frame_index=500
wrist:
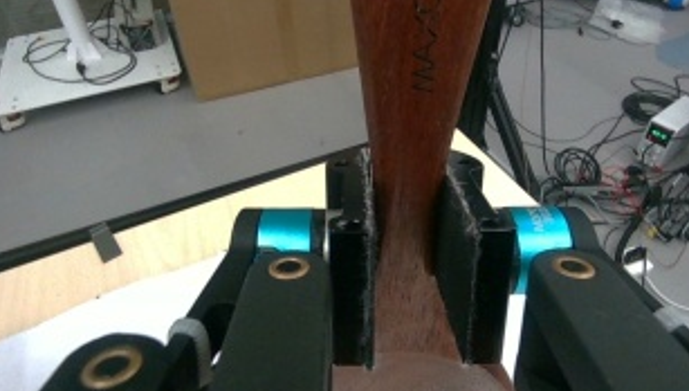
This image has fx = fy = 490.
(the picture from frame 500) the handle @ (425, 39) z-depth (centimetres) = 7.1
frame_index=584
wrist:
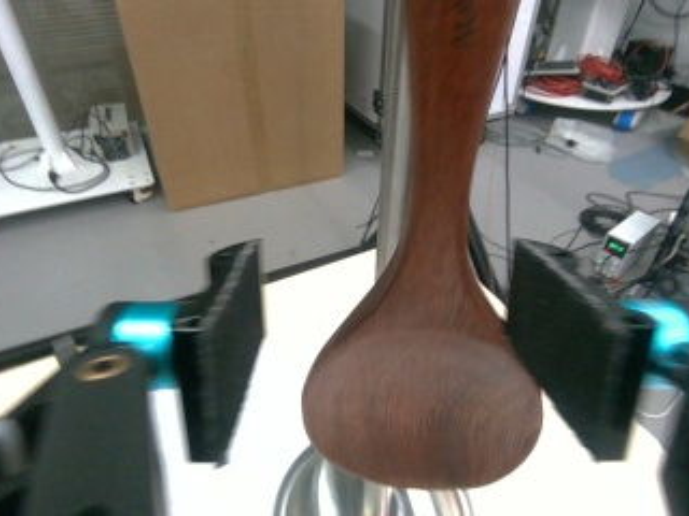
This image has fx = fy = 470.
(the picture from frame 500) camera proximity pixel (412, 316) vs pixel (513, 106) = pixel (412, 316)
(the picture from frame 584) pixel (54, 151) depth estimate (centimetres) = 184.4
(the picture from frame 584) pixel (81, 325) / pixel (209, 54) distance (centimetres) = 94.5
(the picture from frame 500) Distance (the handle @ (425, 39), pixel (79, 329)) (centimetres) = 46.8
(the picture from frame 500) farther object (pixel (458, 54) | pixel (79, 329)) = pixel (79, 329)
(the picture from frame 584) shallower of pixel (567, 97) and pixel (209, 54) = pixel (209, 54)
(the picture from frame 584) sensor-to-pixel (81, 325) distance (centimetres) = 133.4
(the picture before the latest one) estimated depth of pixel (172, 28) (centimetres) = 214.7
